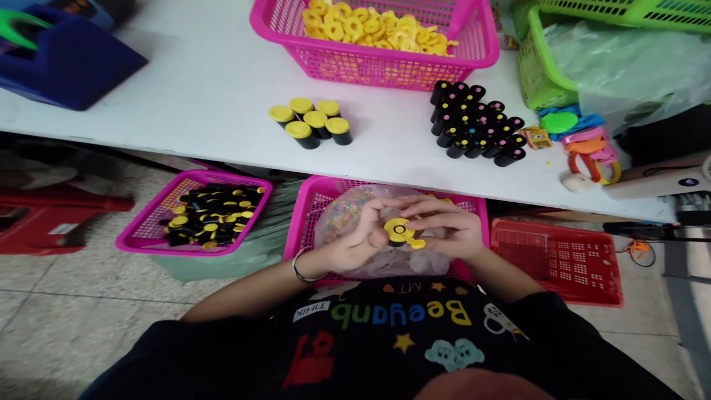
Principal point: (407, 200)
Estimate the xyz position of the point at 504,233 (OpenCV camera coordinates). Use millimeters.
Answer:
(588, 267, 1066)

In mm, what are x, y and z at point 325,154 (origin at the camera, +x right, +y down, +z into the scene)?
(-132, -98, 284)

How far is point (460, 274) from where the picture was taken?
34.6 cm

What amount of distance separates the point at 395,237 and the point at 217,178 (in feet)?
2.870

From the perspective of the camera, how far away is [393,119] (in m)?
0.317

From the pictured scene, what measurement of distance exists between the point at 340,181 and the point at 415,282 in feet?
0.884

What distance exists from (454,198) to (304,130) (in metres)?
0.327

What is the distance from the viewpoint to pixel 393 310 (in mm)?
221

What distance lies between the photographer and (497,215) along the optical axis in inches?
37.81

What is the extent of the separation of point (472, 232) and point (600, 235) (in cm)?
115.3

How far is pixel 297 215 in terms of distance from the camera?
1.010 feet

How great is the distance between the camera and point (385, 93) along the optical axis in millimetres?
328

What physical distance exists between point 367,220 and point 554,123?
42.6 cm

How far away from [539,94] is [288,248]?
1.895 feet

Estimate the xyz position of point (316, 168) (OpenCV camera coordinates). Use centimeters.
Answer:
(-14.3, -6.6, 27.8)

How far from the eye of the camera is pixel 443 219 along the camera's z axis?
0.185 m

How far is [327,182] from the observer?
339 millimetres

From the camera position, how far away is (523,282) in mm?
265
